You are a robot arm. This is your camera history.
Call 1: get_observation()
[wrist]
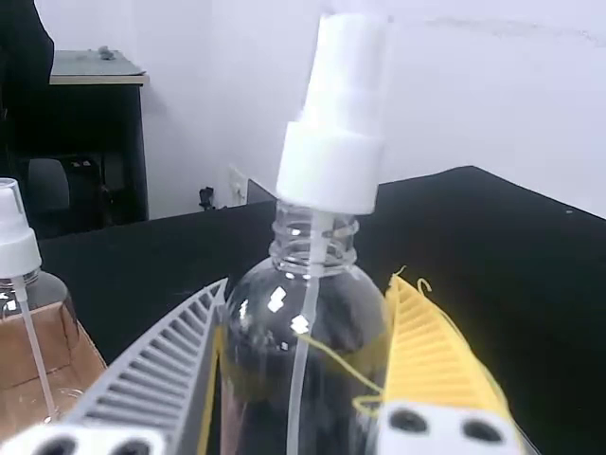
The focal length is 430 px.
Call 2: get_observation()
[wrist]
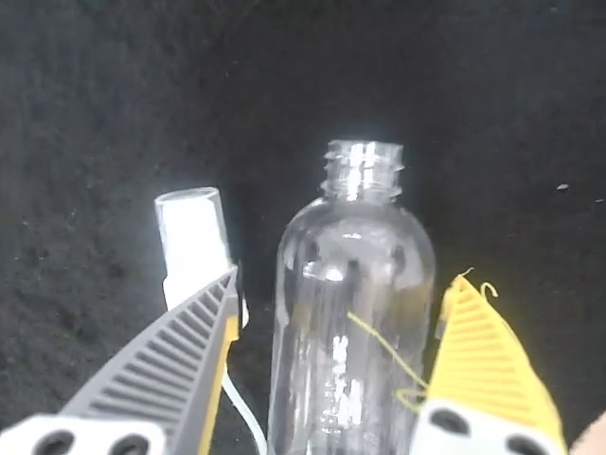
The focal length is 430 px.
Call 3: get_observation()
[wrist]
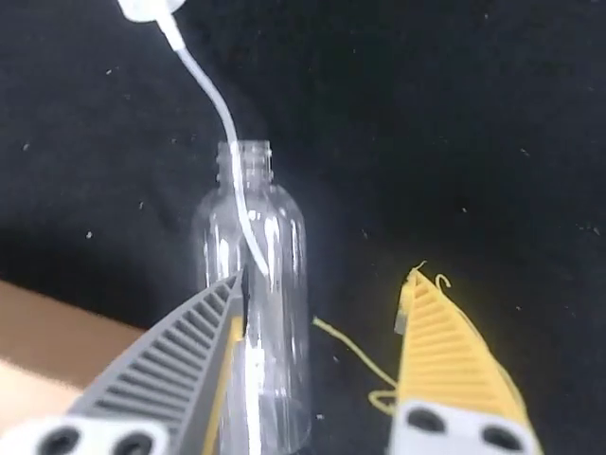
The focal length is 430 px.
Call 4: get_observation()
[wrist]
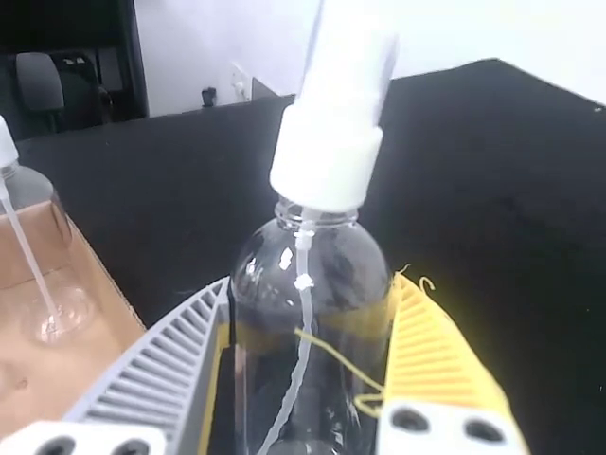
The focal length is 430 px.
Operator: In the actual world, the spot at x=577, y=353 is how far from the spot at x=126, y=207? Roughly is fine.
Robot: Around 37 centimeters
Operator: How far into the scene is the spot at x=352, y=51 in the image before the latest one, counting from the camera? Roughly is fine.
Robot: Around 17 centimeters
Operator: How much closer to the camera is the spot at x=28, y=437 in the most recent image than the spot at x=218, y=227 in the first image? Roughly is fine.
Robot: 50 centimeters
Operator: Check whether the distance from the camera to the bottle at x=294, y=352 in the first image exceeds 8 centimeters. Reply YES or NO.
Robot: YES
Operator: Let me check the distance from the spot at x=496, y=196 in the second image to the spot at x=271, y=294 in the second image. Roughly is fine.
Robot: Around 8 centimeters
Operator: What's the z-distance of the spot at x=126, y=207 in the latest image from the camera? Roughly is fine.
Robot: Around 39 centimeters
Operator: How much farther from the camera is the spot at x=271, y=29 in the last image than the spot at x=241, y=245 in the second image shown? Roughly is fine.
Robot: 118 centimeters
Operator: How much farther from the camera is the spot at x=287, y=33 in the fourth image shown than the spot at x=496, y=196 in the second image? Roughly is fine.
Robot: 112 centimeters
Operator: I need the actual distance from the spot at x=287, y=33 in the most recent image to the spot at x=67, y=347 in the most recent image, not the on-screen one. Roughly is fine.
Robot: Around 120 centimeters
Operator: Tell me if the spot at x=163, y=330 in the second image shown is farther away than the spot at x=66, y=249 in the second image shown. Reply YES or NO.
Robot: NO
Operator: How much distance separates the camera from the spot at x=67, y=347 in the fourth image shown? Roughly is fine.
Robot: Around 25 centimeters
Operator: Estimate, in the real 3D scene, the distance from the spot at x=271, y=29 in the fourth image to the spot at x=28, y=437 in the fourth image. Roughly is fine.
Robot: Around 140 centimeters
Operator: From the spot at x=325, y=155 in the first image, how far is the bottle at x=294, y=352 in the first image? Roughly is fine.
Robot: Around 5 centimeters
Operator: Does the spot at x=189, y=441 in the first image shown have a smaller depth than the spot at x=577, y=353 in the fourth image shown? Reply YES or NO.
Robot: YES
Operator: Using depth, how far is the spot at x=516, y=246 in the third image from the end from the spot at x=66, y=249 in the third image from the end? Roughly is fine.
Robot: Around 15 centimeters
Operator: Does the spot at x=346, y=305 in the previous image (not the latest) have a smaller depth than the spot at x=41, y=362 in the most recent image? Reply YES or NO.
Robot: YES
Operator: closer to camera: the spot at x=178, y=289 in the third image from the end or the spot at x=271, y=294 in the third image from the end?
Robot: The spot at x=178, y=289 in the third image from the end
